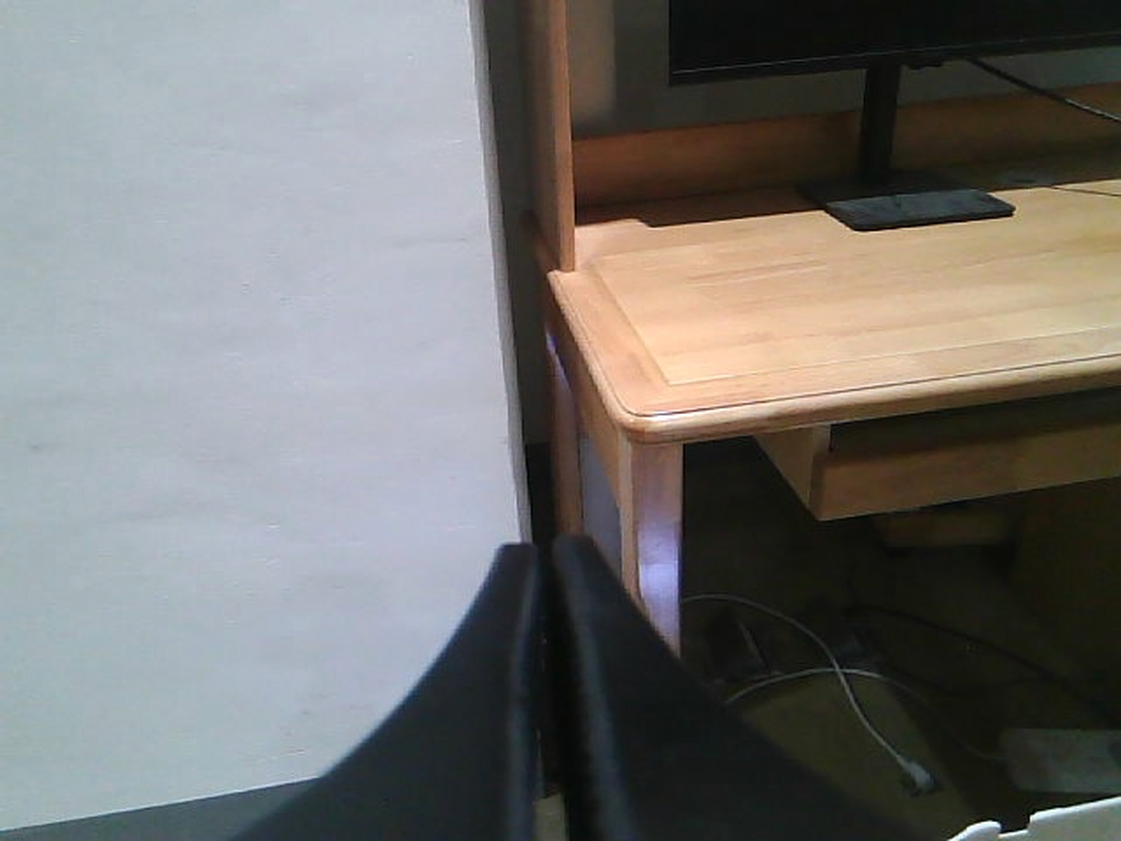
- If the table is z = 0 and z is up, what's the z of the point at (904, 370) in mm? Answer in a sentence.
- Its height is 0 millimetres.
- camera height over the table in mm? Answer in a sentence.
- The camera is at 293 millimetres.
